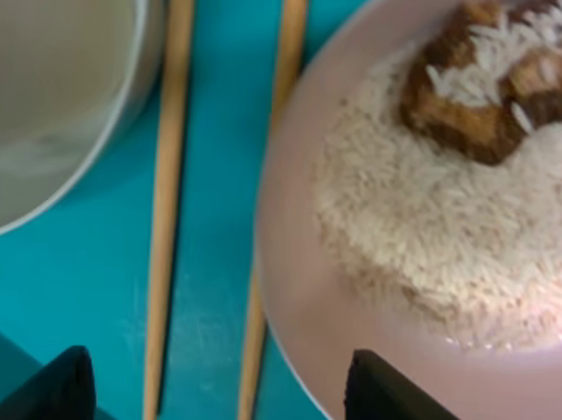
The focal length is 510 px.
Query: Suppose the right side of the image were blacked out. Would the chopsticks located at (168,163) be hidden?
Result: no
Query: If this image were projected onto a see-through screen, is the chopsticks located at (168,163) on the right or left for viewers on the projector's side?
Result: left
